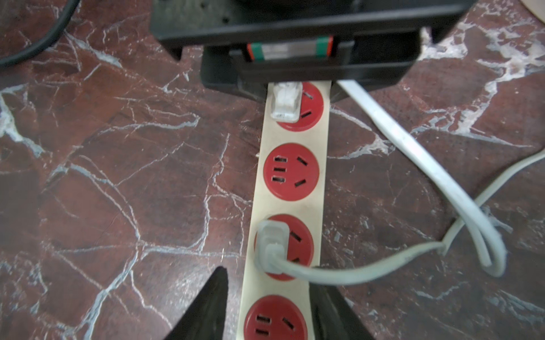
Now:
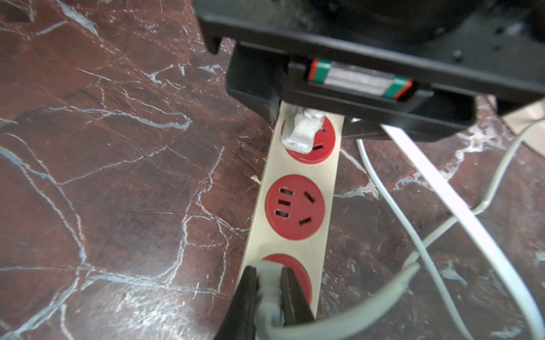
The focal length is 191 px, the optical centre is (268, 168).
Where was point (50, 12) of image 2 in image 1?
[89, 60]
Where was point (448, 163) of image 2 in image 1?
[475, 100]
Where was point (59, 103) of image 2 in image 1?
[106, 126]
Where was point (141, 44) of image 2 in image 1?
[153, 64]
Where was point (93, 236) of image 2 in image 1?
[142, 220]
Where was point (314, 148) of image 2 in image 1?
[302, 115]
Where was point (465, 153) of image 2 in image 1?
[499, 83]
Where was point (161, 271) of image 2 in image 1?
[194, 241]
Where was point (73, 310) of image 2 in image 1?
[138, 274]
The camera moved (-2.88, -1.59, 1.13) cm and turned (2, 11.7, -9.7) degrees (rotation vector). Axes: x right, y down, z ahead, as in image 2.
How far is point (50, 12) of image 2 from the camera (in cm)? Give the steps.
Same point in image 1: (89, 60)
Lens distortion: small, but non-square pixels can throw off triangulation
Depth ≈ 14.7 cm
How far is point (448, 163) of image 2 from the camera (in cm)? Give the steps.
Same point in image 1: (475, 100)
Lens distortion: small
With the camera's turn undone = (475, 100) rotated by (-2, -11.7, 9.7) degrees = (410, 145)
Disparity in x = 410 − 448 = -38 px
Pixels from centre = 410 − 268 = 142 px
Depth = (focal length × move right − pixels from centre × move ahead) / disparity = (191 × (-2.88) − 142 × 1.13) / (-38) = (-550.08 − 160.46) / (-38) = -710.54 / (-38) = 18.7 cm
